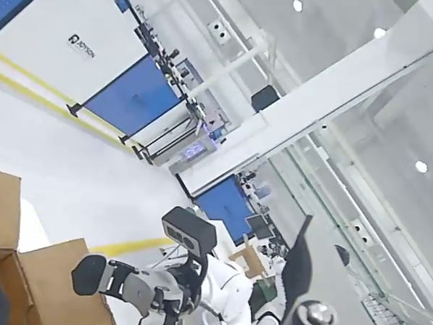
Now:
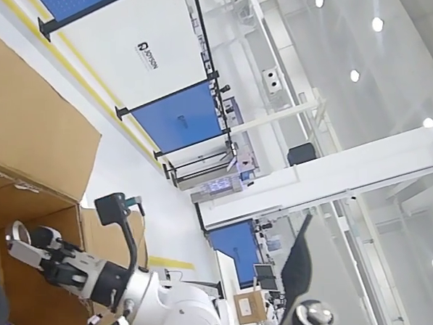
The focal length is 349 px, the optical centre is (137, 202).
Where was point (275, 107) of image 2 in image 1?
[230, 58]
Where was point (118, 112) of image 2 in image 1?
[71, 109]
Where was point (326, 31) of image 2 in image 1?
out of view
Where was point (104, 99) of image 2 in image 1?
[53, 102]
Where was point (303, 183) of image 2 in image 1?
[273, 126]
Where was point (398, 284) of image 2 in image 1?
[388, 196]
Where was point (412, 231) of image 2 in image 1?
[389, 142]
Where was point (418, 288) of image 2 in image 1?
[407, 195]
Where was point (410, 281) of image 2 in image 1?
[399, 190]
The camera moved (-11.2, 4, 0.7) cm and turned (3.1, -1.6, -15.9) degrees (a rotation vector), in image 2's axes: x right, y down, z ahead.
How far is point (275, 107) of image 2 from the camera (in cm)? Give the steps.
Match in image 1: (230, 58)
Lens distortion: small
Without the rotation = (230, 58) rotated by (-3.1, 1.6, 15.9) degrees = (272, 110)
Shift in x = 272 - 275 = -3 px, too small to triangulate
Depth by eye ≈ 773.6 cm
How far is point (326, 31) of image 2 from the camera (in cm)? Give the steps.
Match in image 1: out of view, so can't triangulate
Depth by eye ≈ 758.7 cm
